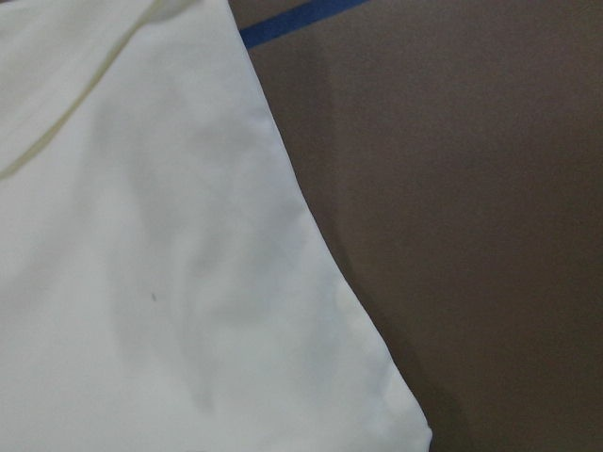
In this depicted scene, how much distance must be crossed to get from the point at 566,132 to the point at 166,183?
17.2 centimetres

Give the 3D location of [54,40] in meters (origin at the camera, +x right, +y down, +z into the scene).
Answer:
(-0.127, -0.094, 0.222)

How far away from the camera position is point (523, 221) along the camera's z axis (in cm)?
17.3

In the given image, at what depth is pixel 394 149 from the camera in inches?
7.31

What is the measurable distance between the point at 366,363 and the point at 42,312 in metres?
0.162

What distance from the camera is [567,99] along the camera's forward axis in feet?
0.559

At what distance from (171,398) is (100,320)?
52 millimetres

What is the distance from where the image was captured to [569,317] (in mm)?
169

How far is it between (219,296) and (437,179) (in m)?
0.108

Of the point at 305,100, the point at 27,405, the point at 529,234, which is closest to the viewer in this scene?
the point at 529,234

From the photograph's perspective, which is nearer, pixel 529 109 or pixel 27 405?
pixel 529 109

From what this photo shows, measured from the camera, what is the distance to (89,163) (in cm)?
21.5

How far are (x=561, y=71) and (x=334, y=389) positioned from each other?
0.521ft

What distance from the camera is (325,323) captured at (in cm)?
18.9

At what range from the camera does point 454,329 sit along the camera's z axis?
17.9cm

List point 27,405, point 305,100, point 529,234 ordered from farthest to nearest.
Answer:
point 27,405 > point 305,100 > point 529,234

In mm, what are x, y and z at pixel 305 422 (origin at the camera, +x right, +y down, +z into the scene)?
(1, 85, 187)

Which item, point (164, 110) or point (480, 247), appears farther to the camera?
point (164, 110)

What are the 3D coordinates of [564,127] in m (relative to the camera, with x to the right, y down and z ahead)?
(0.103, -0.038, 0.170)

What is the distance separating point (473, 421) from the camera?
17.6 cm

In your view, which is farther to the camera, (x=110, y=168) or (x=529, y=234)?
(x=110, y=168)

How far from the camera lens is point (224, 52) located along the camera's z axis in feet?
0.647

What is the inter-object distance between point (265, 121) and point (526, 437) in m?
0.169
